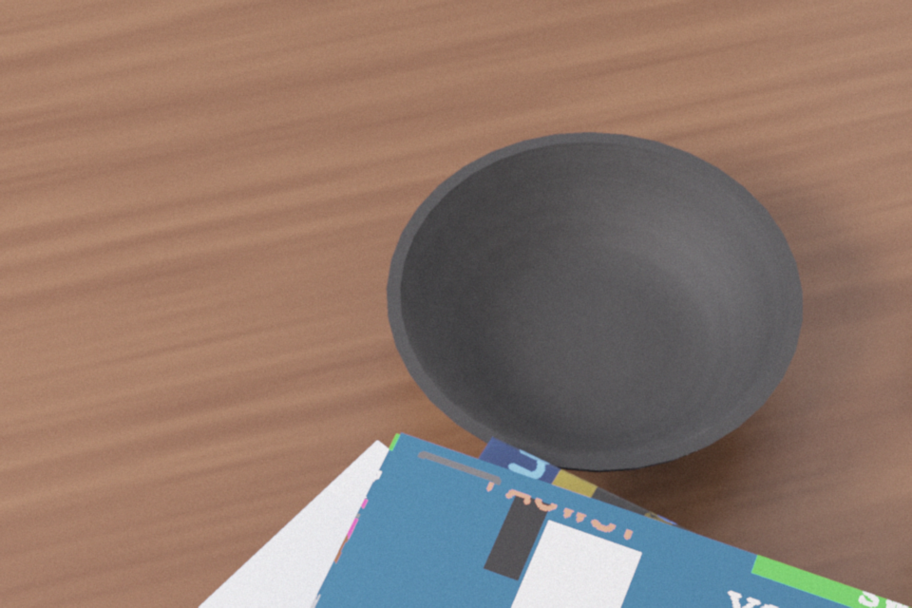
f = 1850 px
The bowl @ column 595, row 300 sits 426 millimeters from the camera.
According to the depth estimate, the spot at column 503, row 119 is 463 millimeters from the camera.
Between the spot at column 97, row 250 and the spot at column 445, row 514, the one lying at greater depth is the spot at column 97, row 250.
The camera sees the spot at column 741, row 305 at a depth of 414 millimeters.
